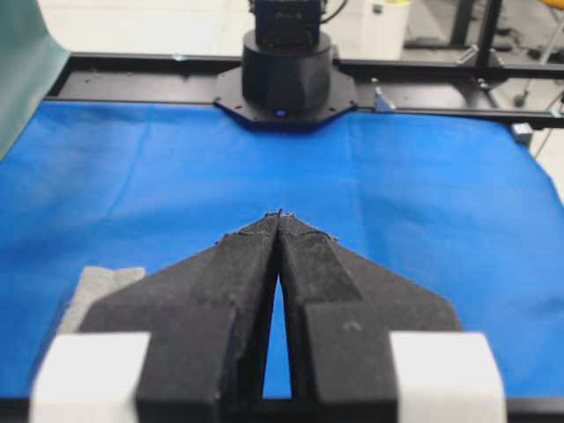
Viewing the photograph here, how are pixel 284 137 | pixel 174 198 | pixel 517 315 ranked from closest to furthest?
pixel 517 315, pixel 174 198, pixel 284 137

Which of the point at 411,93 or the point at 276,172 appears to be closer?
the point at 276,172

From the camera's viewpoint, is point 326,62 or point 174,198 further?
point 326,62

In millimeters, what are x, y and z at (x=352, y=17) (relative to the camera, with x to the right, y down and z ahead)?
(389, -929, 2728)

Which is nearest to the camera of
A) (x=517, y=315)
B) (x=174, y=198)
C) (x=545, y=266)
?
(x=517, y=315)

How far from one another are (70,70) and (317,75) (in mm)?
413

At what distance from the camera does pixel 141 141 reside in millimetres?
737

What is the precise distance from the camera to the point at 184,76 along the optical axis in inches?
34.81

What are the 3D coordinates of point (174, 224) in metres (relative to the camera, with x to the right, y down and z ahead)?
(-0.104, 0.018, 0.598)

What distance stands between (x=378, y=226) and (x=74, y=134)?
422 mm

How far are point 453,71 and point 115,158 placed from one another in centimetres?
55.0

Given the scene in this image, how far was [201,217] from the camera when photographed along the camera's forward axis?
2.027 feet

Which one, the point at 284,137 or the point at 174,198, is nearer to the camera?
the point at 174,198

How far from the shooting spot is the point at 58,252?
551 mm

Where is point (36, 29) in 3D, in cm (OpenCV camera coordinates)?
(-32.3, -24.5, 76.5)

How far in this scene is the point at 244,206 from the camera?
24.95 inches

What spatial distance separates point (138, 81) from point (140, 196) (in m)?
0.287

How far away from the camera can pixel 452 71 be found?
0.901 meters

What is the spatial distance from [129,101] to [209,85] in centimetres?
12.5

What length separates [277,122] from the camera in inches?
29.29

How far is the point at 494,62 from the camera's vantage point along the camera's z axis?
2.989 ft

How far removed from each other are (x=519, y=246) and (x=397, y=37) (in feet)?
6.830

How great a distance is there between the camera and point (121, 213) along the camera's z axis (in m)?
0.620
